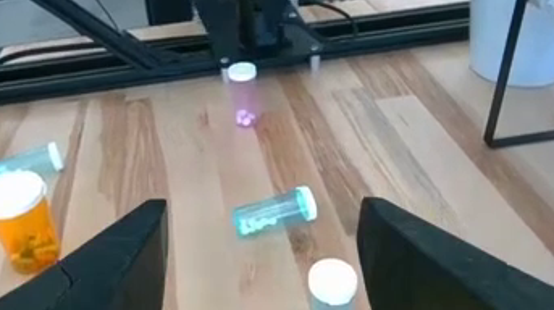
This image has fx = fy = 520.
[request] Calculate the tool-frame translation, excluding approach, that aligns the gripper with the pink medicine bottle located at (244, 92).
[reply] right 16 mm / down 89 mm
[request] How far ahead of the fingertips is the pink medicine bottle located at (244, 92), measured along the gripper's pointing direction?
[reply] around 400 mm
